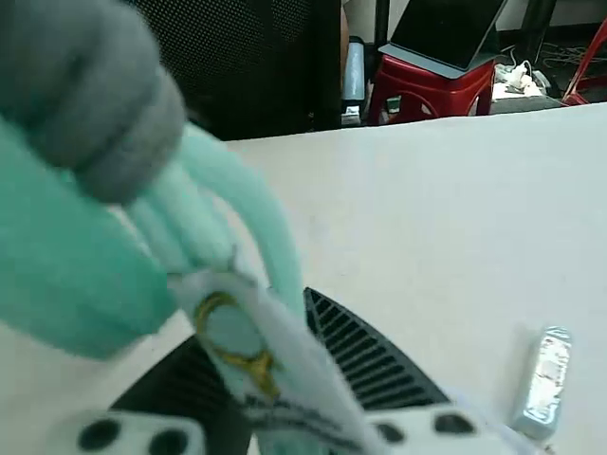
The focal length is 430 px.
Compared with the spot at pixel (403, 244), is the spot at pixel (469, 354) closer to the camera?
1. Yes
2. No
1. Yes
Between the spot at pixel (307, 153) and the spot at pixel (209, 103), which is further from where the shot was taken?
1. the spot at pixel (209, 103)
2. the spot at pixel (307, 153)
1. the spot at pixel (209, 103)
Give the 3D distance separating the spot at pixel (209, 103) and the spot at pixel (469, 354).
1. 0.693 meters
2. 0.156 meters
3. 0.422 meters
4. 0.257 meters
3. 0.422 meters
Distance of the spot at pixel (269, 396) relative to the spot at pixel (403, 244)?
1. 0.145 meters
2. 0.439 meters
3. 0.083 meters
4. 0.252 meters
4. 0.252 meters
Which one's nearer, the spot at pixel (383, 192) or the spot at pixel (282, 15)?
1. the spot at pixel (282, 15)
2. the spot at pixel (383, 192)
2. the spot at pixel (383, 192)
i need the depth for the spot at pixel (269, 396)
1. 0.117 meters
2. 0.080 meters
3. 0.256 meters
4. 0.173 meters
2. 0.080 meters
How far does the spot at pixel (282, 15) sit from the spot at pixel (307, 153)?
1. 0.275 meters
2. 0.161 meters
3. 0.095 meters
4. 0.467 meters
2. 0.161 meters
